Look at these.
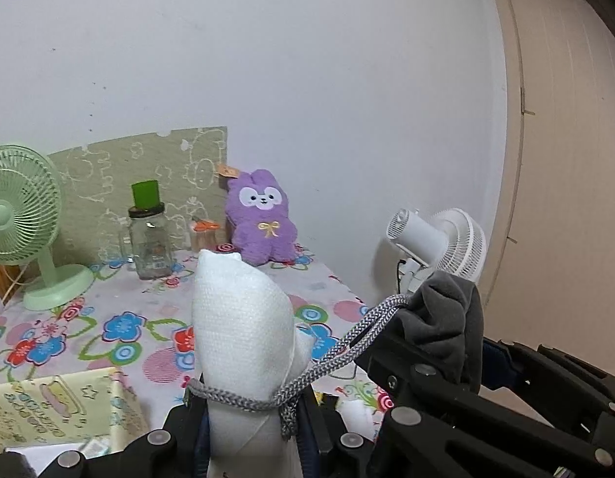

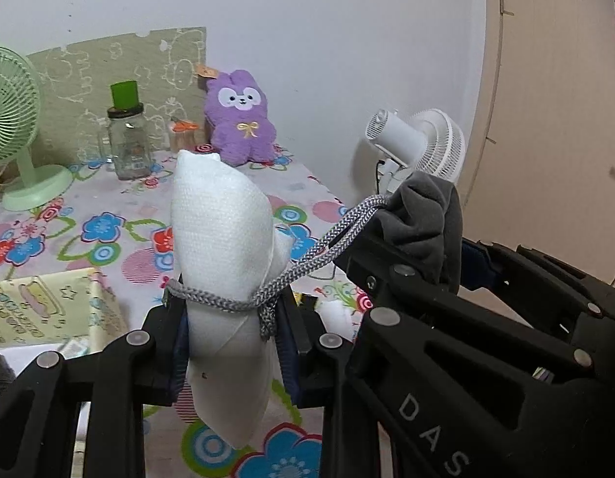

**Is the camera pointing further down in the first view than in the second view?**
no

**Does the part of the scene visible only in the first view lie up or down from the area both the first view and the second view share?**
up

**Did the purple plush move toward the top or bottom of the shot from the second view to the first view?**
bottom

